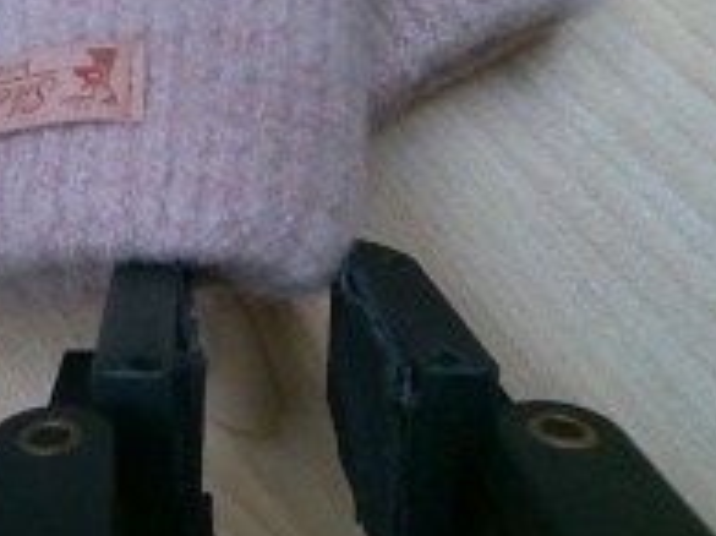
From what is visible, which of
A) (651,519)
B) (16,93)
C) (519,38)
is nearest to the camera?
(651,519)

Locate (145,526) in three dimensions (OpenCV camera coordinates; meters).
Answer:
(-0.020, 0.025, 0.074)

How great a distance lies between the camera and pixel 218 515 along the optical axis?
118 millimetres

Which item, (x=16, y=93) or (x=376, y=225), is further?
(x=376, y=225)

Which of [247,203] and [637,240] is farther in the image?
[637,240]

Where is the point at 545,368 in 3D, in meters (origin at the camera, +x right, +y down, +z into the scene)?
(0.027, 0.015, 0.126)

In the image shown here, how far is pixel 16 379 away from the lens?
4.63 inches

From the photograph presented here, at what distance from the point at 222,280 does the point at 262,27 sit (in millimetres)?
37

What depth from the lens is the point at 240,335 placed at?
122mm

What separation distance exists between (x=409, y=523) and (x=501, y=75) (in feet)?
0.254

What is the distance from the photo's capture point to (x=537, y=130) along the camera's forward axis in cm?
13.1

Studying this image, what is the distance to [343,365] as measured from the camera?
0.092 m

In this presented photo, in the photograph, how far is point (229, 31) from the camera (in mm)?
105

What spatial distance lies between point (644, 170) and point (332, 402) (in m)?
0.060

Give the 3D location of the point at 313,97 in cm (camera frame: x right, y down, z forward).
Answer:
(-0.6, -2.3, 10.7)

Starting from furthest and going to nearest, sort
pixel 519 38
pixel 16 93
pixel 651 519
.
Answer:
pixel 519 38 → pixel 16 93 → pixel 651 519

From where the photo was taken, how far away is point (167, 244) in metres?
0.094

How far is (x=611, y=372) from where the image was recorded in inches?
5.01

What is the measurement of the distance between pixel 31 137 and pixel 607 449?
7.5cm

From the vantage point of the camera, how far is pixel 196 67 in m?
0.103

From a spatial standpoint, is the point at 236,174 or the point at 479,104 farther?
the point at 479,104

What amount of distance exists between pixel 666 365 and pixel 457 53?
55mm
